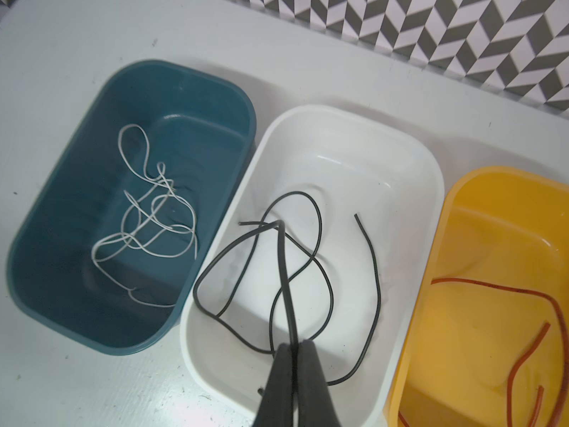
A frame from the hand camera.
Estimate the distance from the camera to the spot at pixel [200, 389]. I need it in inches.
About 8.9 inches.
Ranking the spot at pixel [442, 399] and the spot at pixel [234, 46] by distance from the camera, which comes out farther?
The spot at pixel [234, 46], by depth.
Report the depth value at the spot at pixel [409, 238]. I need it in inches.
Roughly 9.1 inches from the viewpoint.
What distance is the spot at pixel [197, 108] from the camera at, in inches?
Roughly 11.6 inches from the viewpoint.
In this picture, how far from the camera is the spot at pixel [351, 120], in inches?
9.6 inches or so.
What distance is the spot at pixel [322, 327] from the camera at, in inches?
The camera is 9.0 inches from the spot at pixel [322, 327].
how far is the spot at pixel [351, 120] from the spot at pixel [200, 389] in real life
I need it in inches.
The distance is about 11.5 inches.
